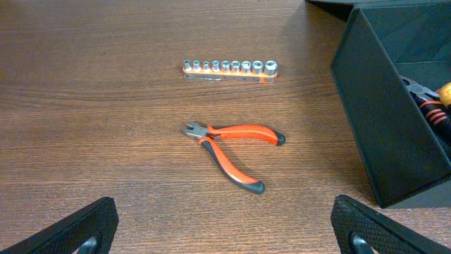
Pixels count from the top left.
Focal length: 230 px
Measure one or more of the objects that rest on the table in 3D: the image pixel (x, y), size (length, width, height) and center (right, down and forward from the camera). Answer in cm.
socket set on rail: [256, 71]; [11.8, 3.0, 2.2]; [0.6, -7.5, 29.5] cm

